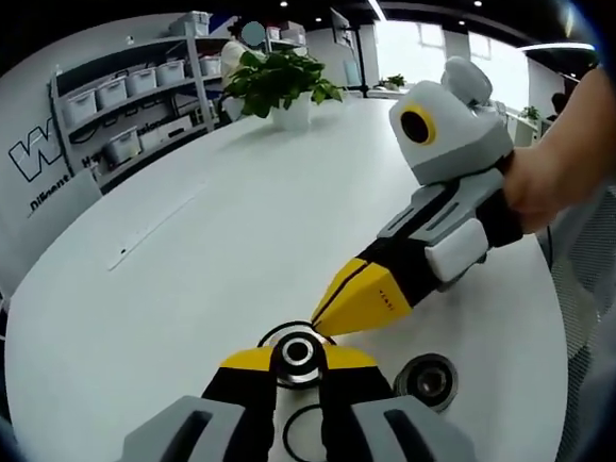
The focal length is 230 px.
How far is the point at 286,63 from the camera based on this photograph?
0.562 m

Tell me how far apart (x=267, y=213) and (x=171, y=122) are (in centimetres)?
242.8

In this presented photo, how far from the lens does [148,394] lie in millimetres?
112

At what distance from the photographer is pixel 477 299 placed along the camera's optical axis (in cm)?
15.1

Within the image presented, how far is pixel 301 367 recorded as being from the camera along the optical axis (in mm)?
118

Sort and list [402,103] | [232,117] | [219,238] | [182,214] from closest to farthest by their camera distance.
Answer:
[402,103]
[219,238]
[182,214]
[232,117]

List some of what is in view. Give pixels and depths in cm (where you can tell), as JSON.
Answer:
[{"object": "metal wheel", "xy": [297, 352], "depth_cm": 12.3}, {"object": "thin black rubber ring", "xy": [273, 332]}]

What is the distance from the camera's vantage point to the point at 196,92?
7.286 ft

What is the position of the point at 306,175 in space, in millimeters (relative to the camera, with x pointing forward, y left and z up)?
(378, 2, 96)

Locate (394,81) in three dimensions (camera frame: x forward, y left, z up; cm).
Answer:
(326.7, -157.6, 278.4)

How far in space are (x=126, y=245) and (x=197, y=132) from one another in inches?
100.28

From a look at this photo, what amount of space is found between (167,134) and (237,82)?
6.286 feet

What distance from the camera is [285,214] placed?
28.7 cm

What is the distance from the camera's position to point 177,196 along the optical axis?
40.1 cm

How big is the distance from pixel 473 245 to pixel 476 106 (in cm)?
8.9

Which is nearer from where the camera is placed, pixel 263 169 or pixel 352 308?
pixel 352 308

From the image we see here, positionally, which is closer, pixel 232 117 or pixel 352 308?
pixel 352 308

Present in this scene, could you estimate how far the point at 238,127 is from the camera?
96.4 centimetres
